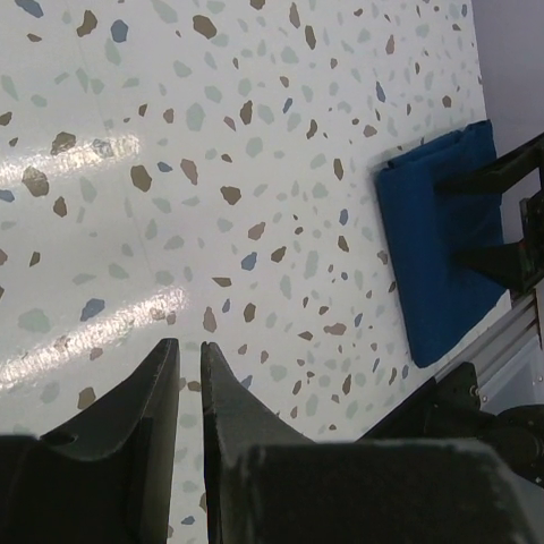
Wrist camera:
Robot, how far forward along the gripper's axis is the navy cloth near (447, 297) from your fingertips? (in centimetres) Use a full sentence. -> The remaining forward travel before the fingers are even with the navy cloth near (447, 297) is 21.9 cm.
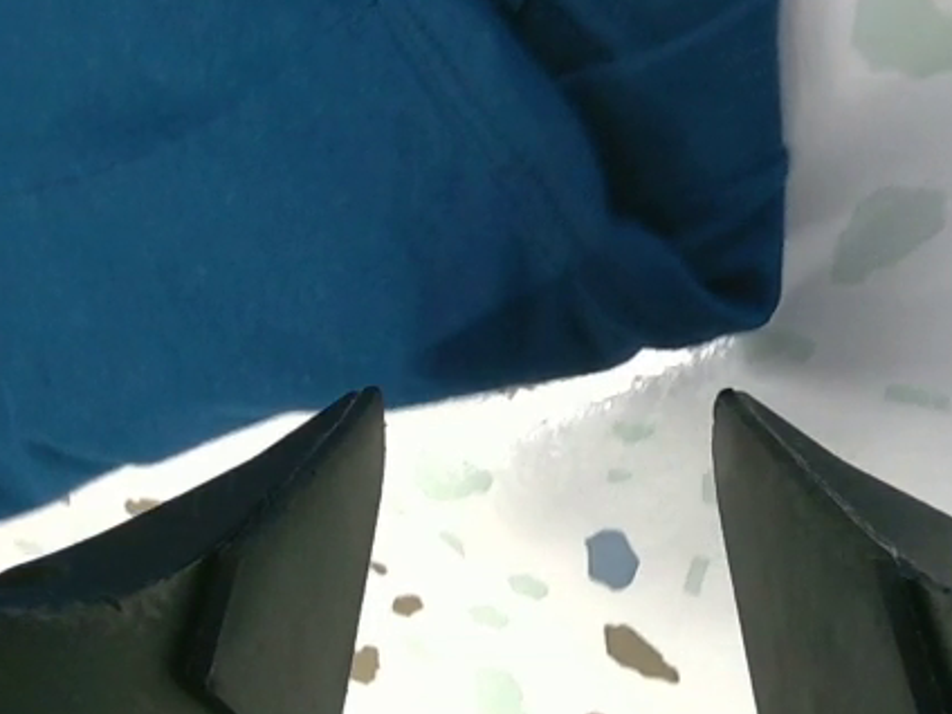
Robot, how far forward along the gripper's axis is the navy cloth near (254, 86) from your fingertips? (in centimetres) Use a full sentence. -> The remaining forward travel before the fingers are even with the navy cloth near (254, 86) is 5.9 cm.
